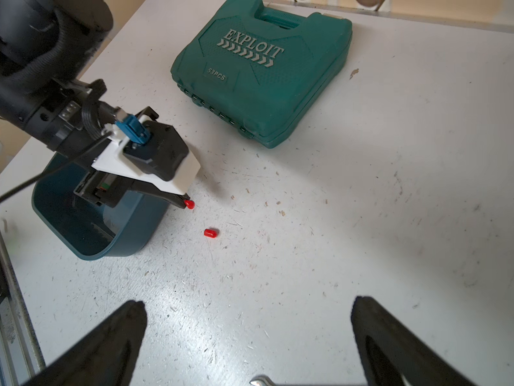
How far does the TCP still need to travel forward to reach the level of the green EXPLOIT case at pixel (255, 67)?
Roughly 28.9 centimeters ahead of the tips.

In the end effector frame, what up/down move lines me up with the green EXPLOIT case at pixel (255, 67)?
9.5 centimeters up relative to the gripper axis.

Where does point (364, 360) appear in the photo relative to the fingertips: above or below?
Point (364, 360) appears below the fingertips in the photo.

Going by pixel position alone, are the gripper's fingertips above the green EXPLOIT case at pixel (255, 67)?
No.

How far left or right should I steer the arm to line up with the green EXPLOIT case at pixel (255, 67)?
My estimate is 1.3 centimeters right.

